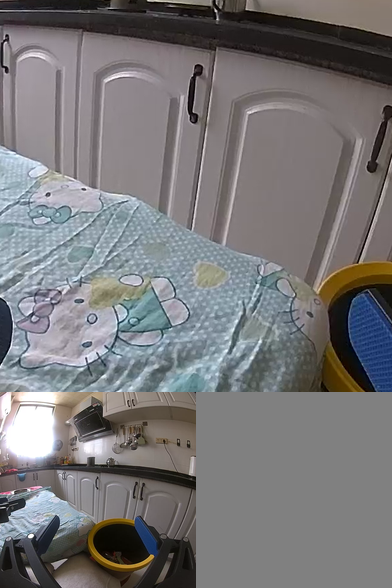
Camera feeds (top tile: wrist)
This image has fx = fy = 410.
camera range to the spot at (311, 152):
31 inches
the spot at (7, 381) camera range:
8 inches
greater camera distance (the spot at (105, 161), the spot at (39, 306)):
The spot at (105, 161)
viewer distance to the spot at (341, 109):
28 inches
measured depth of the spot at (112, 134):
41 inches
